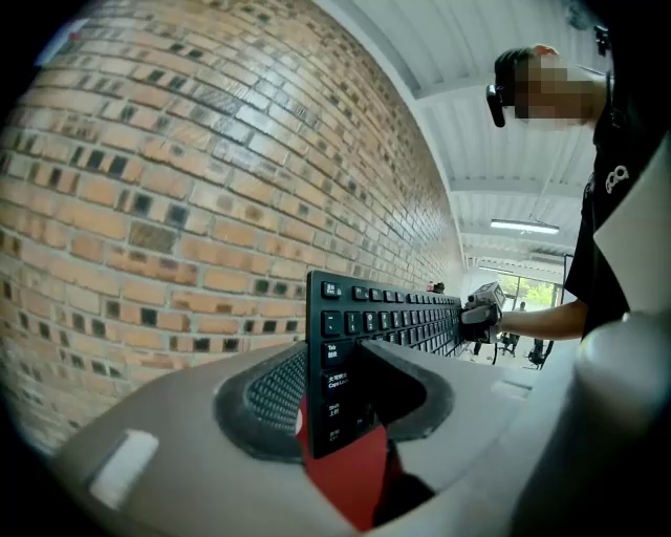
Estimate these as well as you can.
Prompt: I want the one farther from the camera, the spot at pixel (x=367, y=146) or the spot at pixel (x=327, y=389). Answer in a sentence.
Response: The spot at pixel (x=367, y=146) is deeper.

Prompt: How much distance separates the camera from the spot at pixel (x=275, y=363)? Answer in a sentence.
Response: I'd say 0.078 m.

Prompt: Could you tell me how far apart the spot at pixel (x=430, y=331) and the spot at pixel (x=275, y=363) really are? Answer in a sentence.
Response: It's about 0.180 m.

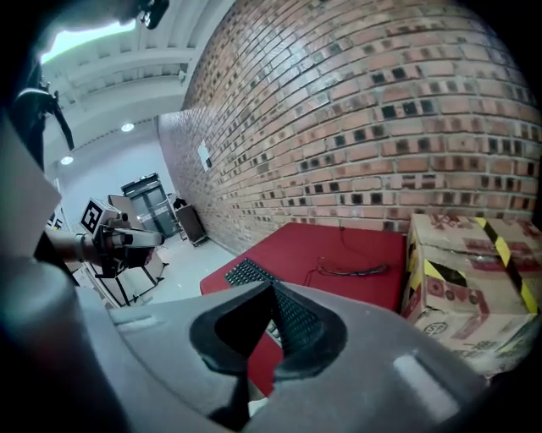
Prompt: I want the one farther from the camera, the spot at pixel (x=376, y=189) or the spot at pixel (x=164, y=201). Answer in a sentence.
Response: The spot at pixel (x=164, y=201) is deeper.

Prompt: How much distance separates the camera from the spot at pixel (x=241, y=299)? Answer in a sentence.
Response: I'd say 0.072 m.

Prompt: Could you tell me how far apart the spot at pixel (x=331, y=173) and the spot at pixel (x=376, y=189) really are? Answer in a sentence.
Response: It's about 0.194 m.

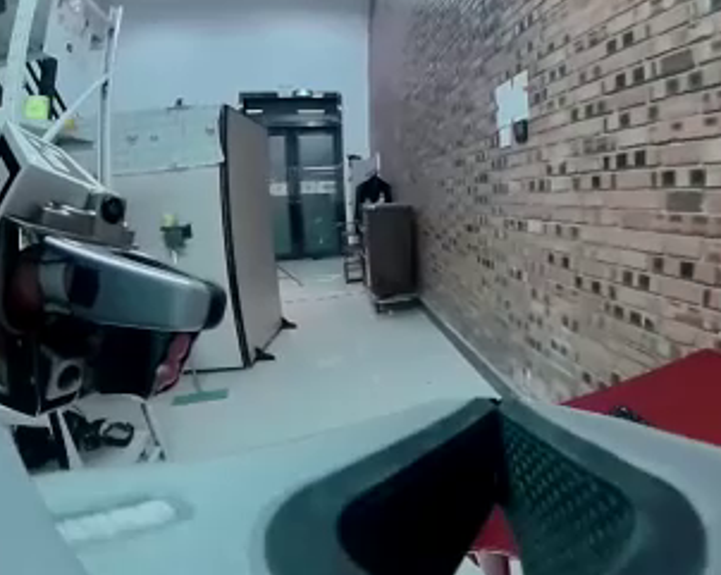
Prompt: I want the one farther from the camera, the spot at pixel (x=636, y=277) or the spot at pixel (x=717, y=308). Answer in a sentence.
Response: The spot at pixel (x=636, y=277) is deeper.

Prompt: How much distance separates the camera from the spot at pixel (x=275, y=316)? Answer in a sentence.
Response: I'd say 3.439 m.

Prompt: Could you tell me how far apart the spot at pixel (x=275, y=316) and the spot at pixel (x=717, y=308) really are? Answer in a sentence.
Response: It's about 3.270 m.

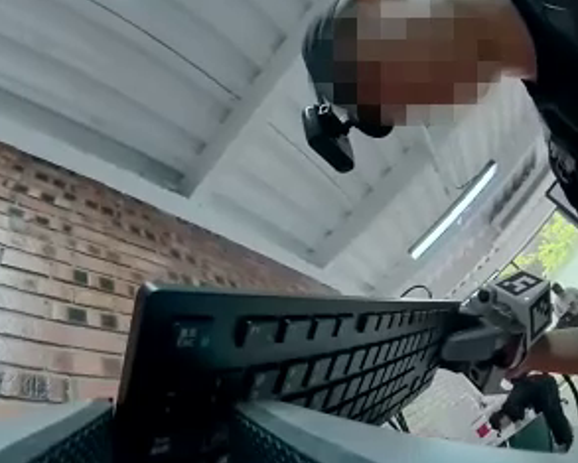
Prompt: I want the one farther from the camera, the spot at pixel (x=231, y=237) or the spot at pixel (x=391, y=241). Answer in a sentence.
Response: The spot at pixel (x=391, y=241) is deeper.

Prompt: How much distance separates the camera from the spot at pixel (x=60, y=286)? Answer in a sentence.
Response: I'd say 0.522 m.

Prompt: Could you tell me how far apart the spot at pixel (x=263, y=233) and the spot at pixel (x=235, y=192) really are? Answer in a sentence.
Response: It's about 0.503 m.

